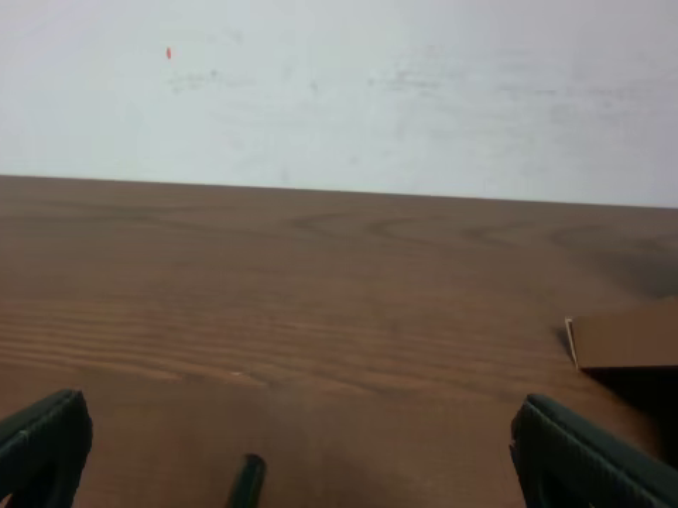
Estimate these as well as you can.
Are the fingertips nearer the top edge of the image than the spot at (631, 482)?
yes

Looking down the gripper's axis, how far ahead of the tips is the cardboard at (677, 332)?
149 mm

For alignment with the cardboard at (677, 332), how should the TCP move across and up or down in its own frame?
222 mm right; 86 mm down

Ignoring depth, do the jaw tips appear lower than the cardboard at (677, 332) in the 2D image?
yes

